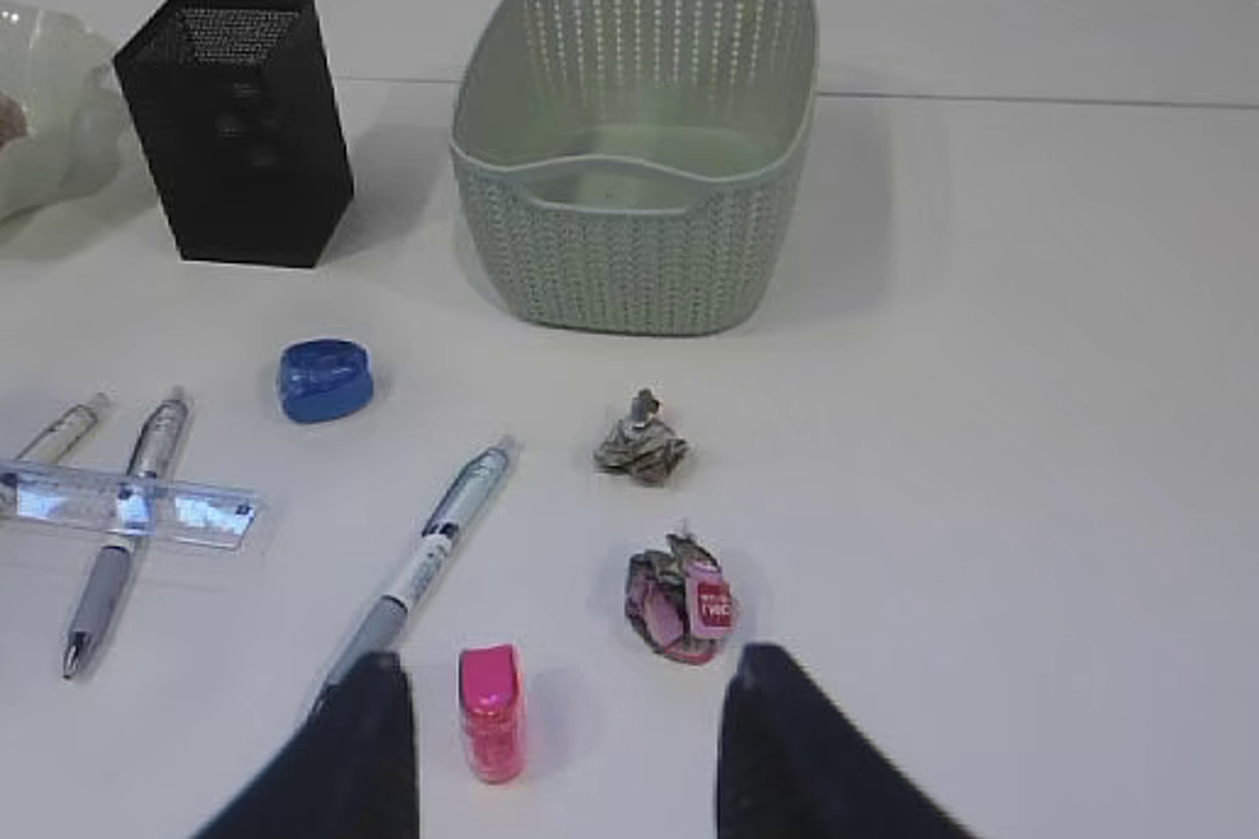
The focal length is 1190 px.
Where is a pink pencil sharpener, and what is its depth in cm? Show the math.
Location: (486, 671)
Edge pixels: (485, 649), (499, 780)
Span in the image = √((499 - 485)² + (780 - 649)²) = 132 px
True span ≈ 4.3 cm
Depth = focal length · true span / span in the image = 1190 · 4.3 / 132 = 38.8 cm
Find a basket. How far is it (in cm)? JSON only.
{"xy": [633, 118], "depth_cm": 67.3}
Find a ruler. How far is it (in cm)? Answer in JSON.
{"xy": [64, 496], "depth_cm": 48.4}
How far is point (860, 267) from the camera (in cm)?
57.8
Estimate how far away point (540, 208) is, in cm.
49.2
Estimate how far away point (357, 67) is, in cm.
75.1
